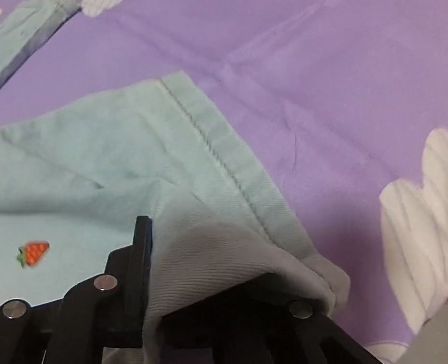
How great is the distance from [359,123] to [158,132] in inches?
3.67

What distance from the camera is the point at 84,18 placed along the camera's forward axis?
20.9 centimetres

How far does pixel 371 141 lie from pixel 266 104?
0.053 metres

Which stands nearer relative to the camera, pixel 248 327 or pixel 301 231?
pixel 248 327

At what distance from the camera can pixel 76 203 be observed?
0.374ft

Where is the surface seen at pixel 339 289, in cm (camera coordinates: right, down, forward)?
(4.3, 3.9, 9.9)

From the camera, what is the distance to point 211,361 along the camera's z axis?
9.9 cm

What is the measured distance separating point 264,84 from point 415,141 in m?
0.082

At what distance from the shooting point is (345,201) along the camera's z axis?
0.382 feet

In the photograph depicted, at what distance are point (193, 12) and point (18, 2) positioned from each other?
0.970ft

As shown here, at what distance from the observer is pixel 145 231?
0.097 meters

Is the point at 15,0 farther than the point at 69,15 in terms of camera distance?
Yes

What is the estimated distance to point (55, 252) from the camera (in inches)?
4.32

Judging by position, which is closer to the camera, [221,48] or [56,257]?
[56,257]

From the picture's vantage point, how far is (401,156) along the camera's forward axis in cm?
12.0

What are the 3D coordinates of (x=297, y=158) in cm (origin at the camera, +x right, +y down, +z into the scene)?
(3.2, -1.0, 12.6)

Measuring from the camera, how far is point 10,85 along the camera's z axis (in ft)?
0.619
